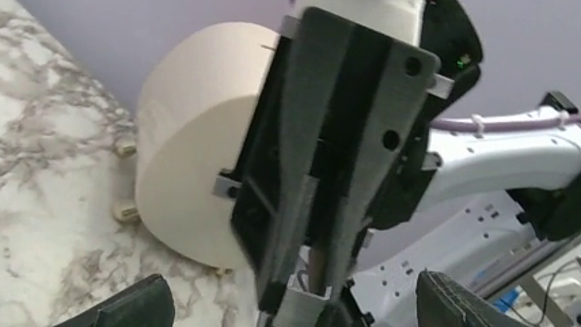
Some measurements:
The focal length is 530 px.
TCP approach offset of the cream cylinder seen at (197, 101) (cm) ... 34
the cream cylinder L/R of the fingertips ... left
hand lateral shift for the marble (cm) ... 28 left
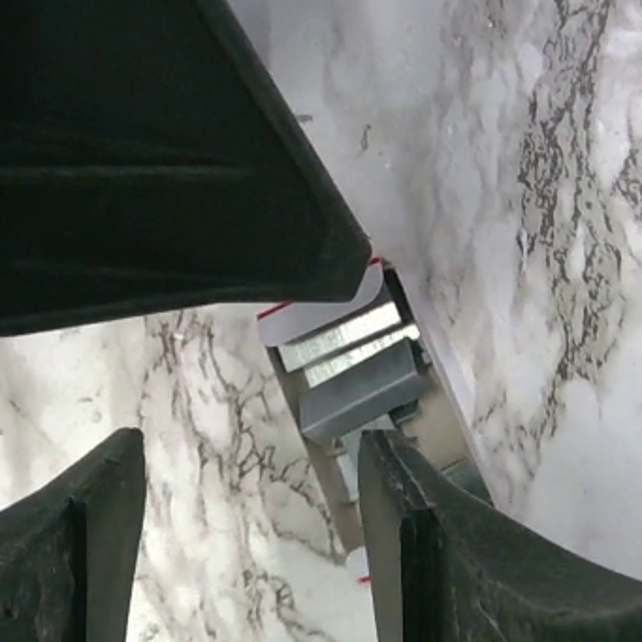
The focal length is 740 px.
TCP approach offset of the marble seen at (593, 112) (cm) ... 6
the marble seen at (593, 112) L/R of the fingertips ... right
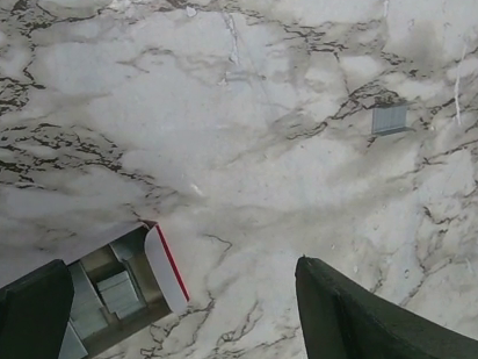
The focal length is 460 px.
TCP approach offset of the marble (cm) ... 4
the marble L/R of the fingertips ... left
